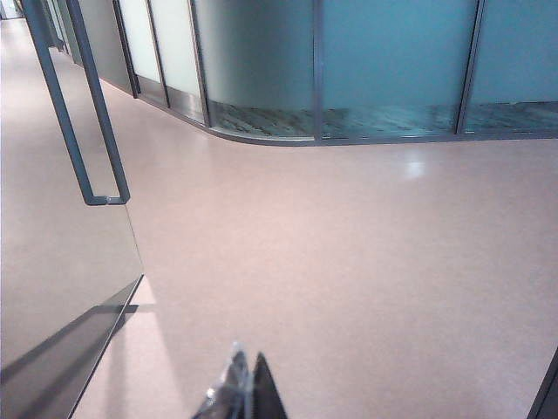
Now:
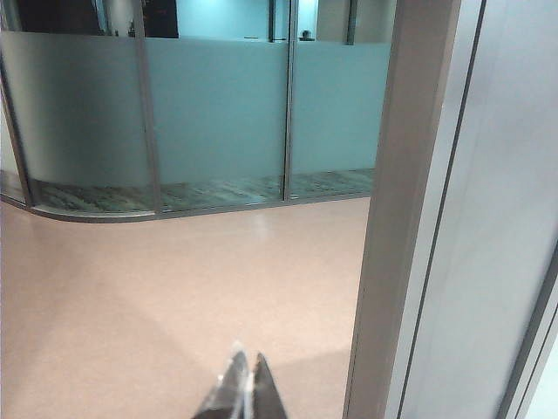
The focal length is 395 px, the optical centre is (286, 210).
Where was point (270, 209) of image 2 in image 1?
[436, 144]
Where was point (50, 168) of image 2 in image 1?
[225, 90]
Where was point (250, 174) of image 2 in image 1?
[419, 103]
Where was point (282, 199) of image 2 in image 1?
[453, 133]
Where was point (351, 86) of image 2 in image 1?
out of view
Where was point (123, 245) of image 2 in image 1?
[282, 167]
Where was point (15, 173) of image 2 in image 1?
[197, 95]
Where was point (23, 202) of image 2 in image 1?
[202, 123]
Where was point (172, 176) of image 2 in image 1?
[334, 103]
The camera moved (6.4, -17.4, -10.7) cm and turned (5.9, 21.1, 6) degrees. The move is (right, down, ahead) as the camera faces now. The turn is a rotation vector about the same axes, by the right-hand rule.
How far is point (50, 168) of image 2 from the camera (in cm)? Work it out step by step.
Match in image 1: (225, 90)
Lens distortion: small
With the camera's turn undone = (225, 90) rotated by (-5.9, -21.1, -6) degrees = (51, 136)
Disparity in y = 136 - 168 = -32 px
Pixels from centre = 136 - 210 = -74 px
Depth = (focal length * move down - pixels from centre * move ahead) / disparity = (395 * (-17.4) - (-74) * (-10.7)) / (-32) = (-6873 - 791.8) / (-32) = -7664.8 / (-32) = 239.5 cm
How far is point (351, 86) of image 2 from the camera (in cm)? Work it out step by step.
Match in image 1: out of view, so can't triangulate
Depth by eye: about 272.4 cm
